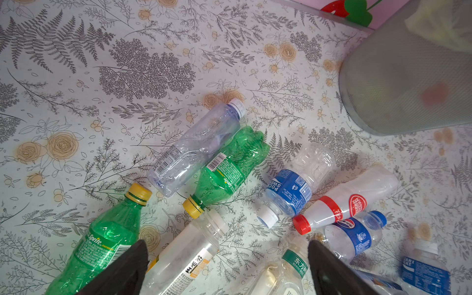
(1) To back off from the white cap at (x=268, y=217), should the gripper slide right or left?
a. left
b. right
Solution: a
(2) Image-space vertical direction of the green Sprite bottle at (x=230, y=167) relative to the blue cap at (x=379, y=215): up or down?
a. down
b. up
Solution: b
(3) As pictured, are the gripper fingers to the left or the right of the red cap at (x=300, y=222)?
a. right
b. left
Solution: b
(4) In terms of the image's left and right, which way does the green Sprite bottle go to reach the blue cap at (x=379, y=215)?
a. right
b. left
Solution: a
(5) in the photo, does the red cap at (x=300, y=222) have to go down or up to get to the green Sprite bottle?
a. up
b. down
Solution: a
(6) On the screen, which way vertically is the green Sprite bottle from the white cap at (x=268, y=217)? Up or down?
a. down
b. up
Solution: b
